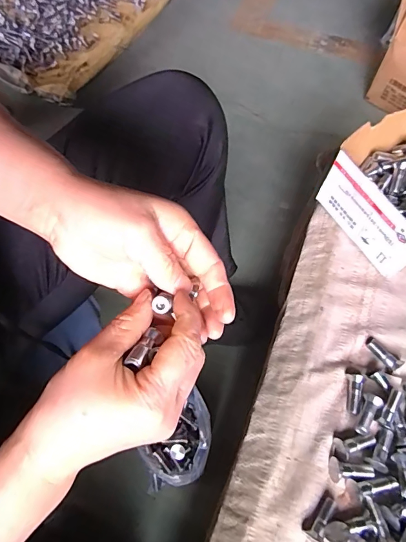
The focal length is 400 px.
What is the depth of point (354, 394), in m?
0.36
